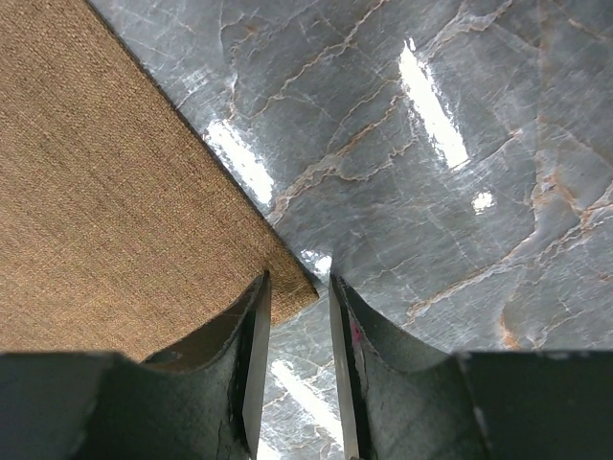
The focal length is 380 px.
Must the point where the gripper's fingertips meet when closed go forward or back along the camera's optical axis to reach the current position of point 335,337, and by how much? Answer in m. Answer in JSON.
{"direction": "back", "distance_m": 0.027}

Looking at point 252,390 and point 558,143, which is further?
point 558,143

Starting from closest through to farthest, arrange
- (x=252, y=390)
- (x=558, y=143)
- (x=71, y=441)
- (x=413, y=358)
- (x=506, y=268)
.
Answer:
(x=71, y=441) → (x=413, y=358) → (x=252, y=390) → (x=558, y=143) → (x=506, y=268)

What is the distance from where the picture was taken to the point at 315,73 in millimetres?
116

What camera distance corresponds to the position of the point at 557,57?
0.11 m

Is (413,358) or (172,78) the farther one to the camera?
(172,78)

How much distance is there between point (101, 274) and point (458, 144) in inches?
6.01

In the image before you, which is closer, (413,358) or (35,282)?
(413,358)

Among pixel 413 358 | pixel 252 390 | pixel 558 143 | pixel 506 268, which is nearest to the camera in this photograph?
pixel 413 358

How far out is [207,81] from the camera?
0.12 meters

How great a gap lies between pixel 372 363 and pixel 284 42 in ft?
0.31

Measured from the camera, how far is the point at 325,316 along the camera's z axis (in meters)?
0.16

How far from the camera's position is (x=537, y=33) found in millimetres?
105

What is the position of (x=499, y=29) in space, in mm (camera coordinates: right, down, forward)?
(55, -57, 105)

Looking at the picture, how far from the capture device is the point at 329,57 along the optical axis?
113mm

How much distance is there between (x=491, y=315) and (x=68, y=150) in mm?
176

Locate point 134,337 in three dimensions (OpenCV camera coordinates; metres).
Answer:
(-0.082, 0.052, 0.180)

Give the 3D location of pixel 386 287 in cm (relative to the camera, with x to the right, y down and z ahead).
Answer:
(3.3, 2.3, 15.1)

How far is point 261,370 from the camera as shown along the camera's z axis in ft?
0.37

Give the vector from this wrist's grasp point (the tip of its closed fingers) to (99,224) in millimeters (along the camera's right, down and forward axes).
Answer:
(-81, -23, 1)

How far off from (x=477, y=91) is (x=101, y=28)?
0.387 feet

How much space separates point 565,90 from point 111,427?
0.448ft

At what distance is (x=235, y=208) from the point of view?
0.14 m

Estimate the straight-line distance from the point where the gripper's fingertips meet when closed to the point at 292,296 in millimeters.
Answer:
10

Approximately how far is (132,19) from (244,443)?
12.2cm

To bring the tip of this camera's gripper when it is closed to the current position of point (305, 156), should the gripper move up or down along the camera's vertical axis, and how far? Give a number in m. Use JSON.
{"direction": "up", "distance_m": 0.046}

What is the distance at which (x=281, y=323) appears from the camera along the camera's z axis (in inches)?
6.53
